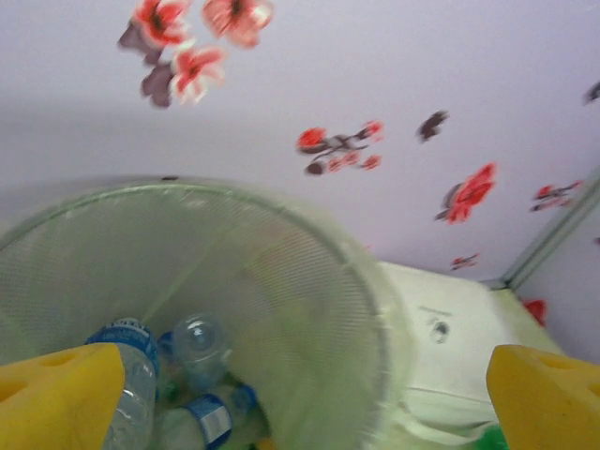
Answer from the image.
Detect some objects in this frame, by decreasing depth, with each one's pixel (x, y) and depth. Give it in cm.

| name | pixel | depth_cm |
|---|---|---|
| red object | [538, 308] | 79.3 |
| red object | [545, 191] | 65.2 |
| red object | [472, 192] | 58.6 |
| white bag | [457, 324] | 53.9 |
| red object | [371, 162] | 47.6 |
| red object | [353, 157] | 46.1 |
| red object | [336, 164] | 46.0 |
| red object | [374, 129] | 44.3 |
| green object | [172, 393] | 42.5 |
| red object | [313, 136] | 42.2 |
| clear plastic bottle | [202, 348] | 37.6 |
| clear plastic bottle | [207, 422] | 36.3 |
| red object | [193, 67] | 33.2 |
| red object | [241, 21] | 32.0 |
| white mesh basket | [321, 336] | 31.7 |
| red object | [163, 24] | 30.2 |

